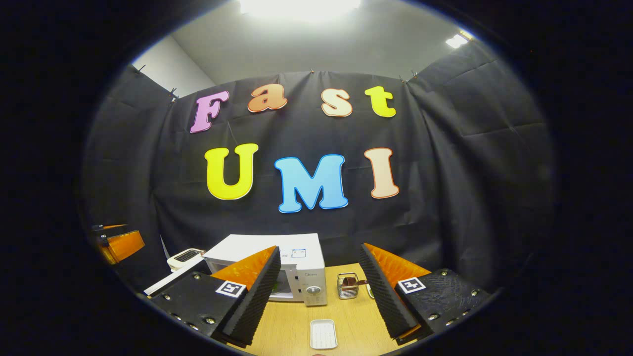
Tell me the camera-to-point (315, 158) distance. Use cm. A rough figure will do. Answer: roughly 77 cm
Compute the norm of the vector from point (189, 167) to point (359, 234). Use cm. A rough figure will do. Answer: roughly 103 cm
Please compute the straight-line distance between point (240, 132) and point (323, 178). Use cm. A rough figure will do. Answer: roughly 52 cm
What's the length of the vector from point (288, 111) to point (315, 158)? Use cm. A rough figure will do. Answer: roughly 34 cm
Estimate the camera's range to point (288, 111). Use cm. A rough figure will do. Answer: roughly 76 cm
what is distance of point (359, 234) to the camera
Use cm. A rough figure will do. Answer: roughly 77 cm
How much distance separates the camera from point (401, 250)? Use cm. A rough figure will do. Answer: roughly 76 cm
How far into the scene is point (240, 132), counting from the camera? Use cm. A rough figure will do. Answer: roughly 72 cm
